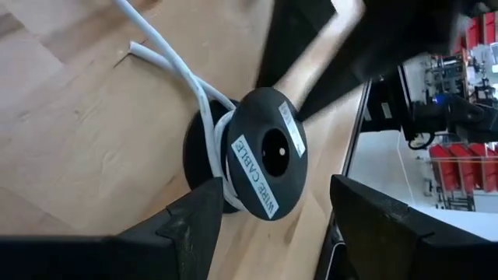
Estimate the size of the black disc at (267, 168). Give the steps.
Actual size ≈ 6.4 cm
Opposite edges: (267, 88), (267, 219)
Size in the image = 219 − 88 = 131 px
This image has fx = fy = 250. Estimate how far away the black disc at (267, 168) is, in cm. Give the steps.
Depth = focal length × actual size ÷ size in the image = 250 × 6.4 ÷ 131 = 12.2 cm
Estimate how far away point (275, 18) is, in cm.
13.6
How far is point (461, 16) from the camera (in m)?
0.099
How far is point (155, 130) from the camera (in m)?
0.112
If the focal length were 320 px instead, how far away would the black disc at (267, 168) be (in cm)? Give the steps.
Depth = focal length × actual size ÷ size in the image = 320 × 6.4 ÷ 131 = 15.6 cm
